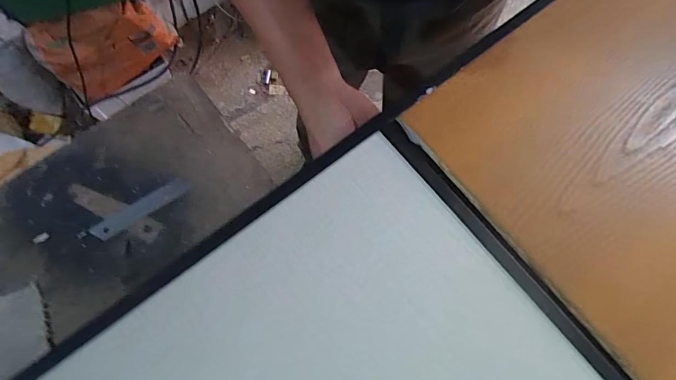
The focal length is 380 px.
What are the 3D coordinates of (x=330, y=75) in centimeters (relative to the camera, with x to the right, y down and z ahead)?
(-0.9, -11.7, 38.3)

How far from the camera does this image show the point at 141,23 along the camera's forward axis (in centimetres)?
106.0

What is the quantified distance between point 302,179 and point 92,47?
1051 millimetres

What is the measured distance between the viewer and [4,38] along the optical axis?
96.8cm

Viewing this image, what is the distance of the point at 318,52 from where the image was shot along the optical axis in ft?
1.257

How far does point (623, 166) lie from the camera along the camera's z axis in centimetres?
27.1

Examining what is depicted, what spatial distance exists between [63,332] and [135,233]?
0.101 metres

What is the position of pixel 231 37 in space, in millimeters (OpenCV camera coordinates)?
(-412, -584, 1406)

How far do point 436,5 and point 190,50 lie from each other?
1.081 m

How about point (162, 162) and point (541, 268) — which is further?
point (162, 162)

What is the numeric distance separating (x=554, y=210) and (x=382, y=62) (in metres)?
0.454

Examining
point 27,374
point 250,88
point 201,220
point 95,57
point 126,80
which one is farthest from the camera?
point 250,88

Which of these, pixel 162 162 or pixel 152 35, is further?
pixel 152 35

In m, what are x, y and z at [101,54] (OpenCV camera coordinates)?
(-0.666, -0.380, 1.003)

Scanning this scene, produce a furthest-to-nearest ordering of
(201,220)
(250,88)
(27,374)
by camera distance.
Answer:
(250,88)
(201,220)
(27,374)

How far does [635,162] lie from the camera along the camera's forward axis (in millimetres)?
273

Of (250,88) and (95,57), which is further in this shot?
(250,88)

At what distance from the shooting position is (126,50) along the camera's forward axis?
108.5 centimetres

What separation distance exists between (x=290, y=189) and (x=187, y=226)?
0.556ft

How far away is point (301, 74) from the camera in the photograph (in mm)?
380

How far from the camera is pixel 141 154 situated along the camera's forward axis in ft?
1.200

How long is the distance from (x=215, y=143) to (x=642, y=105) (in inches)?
14.02

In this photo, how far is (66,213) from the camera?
0.344 metres
